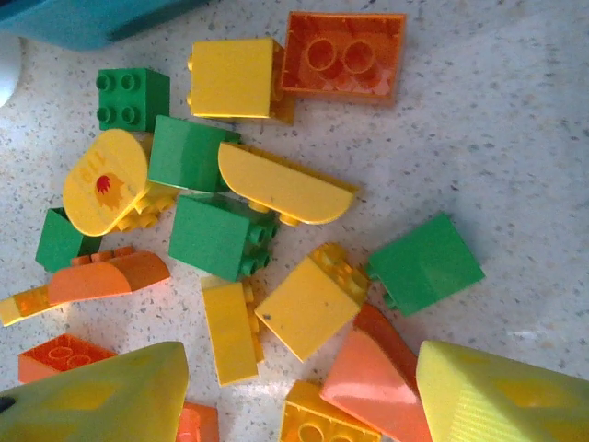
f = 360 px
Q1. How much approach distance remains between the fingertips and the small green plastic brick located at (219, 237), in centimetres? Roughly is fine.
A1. 8 cm along the approach axis.

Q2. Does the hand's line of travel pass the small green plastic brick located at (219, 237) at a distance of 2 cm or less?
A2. no

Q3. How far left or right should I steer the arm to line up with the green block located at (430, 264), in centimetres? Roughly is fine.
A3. About 6 cm right, I think.

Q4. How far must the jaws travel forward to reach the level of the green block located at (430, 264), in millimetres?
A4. 61 mm in the pointing direction.

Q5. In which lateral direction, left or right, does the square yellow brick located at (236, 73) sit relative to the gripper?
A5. Left, I think.

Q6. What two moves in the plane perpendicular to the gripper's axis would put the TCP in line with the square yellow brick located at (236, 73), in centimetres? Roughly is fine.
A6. Move 3 cm left and 6 cm up.

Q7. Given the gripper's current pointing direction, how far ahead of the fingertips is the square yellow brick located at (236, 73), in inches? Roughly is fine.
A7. Around 4 in to go.

